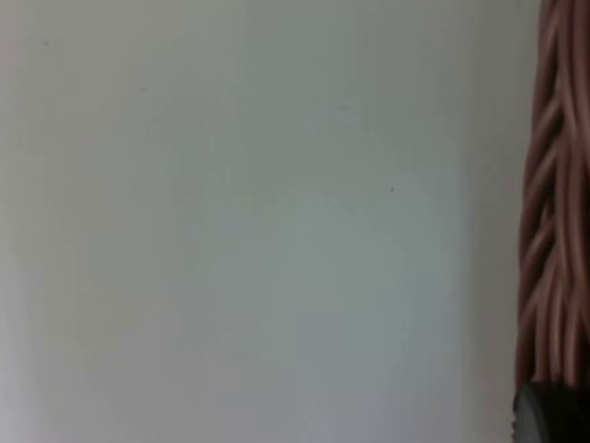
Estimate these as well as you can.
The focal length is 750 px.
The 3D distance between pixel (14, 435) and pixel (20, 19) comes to 12.5 centimeters.
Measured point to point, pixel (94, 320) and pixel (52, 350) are 1.6 centimeters apart.
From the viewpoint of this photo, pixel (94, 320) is 23.3 centimeters away.
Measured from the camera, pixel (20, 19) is 21.8 centimeters away.
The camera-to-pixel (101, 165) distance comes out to 23.0 centimeters.
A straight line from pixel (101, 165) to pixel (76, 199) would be 1.3 centimeters long.
